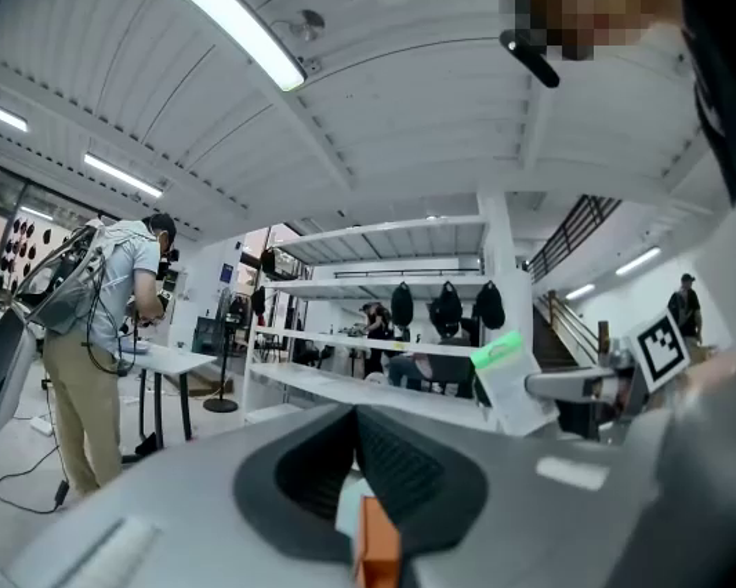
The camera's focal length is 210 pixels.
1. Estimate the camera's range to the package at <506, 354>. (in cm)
About 22.9 cm.
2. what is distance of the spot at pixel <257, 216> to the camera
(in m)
3.016 m, roughly.
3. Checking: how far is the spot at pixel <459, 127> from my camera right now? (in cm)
It's 158.9 cm away.
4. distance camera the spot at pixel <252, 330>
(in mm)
I'd estimate 1741 mm.
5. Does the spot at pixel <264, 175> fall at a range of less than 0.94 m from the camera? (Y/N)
N
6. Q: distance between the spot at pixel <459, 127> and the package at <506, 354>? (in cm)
It comes to 222.2 cm.
